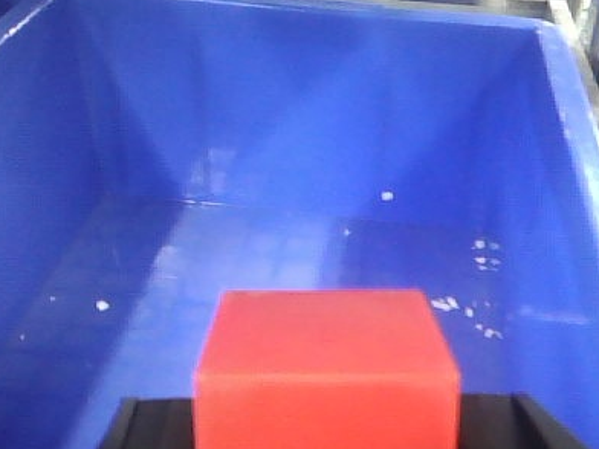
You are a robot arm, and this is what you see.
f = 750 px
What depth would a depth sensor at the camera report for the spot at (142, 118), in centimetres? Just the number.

58.4

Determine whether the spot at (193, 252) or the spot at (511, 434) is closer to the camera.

spot at (511, 434)

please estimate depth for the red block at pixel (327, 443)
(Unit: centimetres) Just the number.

9.8

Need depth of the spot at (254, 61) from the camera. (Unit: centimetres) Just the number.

54.4

